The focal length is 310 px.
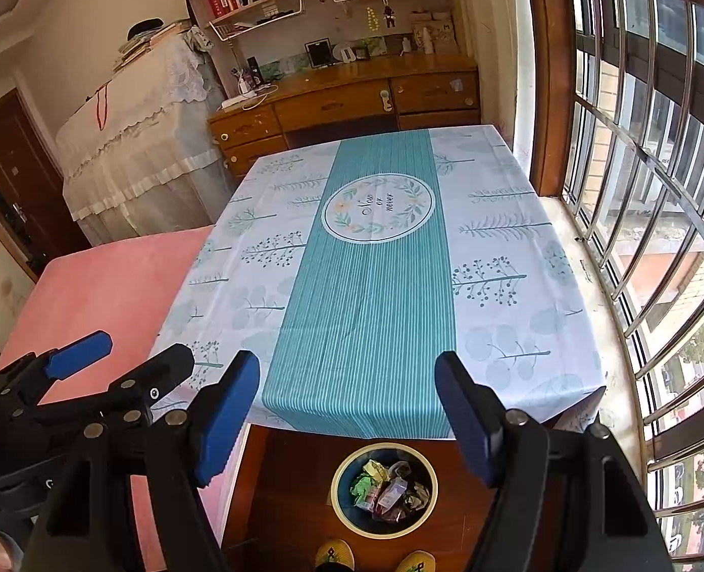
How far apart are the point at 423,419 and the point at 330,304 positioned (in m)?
0.20

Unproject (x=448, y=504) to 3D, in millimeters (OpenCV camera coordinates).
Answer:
(277, 629, 700)

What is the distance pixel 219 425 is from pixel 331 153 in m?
0.73

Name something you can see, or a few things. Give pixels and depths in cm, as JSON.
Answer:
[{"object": "wrappers", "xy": [392, 492], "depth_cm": 66.4}]

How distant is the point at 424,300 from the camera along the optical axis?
0.40 meters

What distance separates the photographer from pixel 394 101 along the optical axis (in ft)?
3.39

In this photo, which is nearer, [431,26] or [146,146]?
[431,26]

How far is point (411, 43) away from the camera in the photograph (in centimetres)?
116.2

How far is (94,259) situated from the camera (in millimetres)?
1042

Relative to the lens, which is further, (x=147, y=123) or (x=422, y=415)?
(x=147, y=123)

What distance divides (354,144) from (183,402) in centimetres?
67.3

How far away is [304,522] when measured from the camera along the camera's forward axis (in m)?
0.74

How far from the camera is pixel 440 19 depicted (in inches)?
38.89

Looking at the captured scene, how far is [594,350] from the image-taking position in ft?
0.93

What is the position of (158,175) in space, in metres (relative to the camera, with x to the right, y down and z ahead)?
(-1.010, -0.563, 1.320)

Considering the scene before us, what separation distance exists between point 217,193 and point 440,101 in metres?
1.16

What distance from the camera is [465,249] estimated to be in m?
0.43

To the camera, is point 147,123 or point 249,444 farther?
point 147,123
